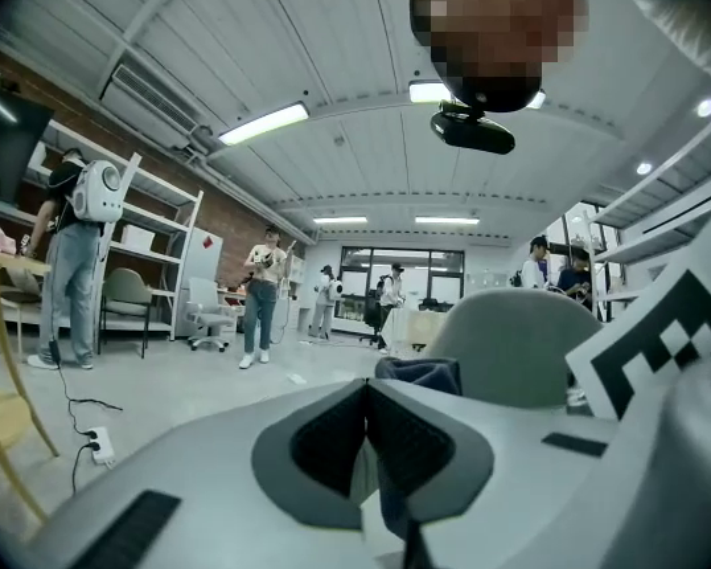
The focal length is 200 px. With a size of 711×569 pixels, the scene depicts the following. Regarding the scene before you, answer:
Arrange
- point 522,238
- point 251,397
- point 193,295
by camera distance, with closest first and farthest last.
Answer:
point 251,397 → point 193,295 → point 522,238

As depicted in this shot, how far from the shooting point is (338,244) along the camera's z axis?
18.127 ft

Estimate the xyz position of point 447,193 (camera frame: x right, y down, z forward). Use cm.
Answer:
(164.4, -162.7, 318.1)

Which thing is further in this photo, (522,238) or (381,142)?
(522,238)

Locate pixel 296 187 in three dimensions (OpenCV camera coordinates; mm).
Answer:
(-1162, -1904, 3594)

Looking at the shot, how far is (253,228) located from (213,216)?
3.307 feet

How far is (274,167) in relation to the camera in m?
3.005

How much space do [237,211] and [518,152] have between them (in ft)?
15.851

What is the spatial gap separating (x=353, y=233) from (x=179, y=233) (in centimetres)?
409.4

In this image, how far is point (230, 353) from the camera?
2.153m

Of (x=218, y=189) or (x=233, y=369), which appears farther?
(x=218, y=189)

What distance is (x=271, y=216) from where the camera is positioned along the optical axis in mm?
4132

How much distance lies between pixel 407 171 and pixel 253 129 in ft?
7.328

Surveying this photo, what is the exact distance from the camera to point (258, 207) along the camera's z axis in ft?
12.126

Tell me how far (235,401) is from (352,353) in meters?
2.143

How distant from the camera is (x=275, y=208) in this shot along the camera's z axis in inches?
168.66

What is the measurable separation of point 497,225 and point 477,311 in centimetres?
489.2

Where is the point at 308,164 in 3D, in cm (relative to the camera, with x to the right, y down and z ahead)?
(-77.1, -194.0, 289.7)

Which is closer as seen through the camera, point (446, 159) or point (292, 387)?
point (292, 387)

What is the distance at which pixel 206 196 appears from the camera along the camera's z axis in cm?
284.8

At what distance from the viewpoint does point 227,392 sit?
50.45 inches

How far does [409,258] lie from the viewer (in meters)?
5.039

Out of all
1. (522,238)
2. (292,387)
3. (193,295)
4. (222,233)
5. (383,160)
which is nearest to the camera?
(292,387)
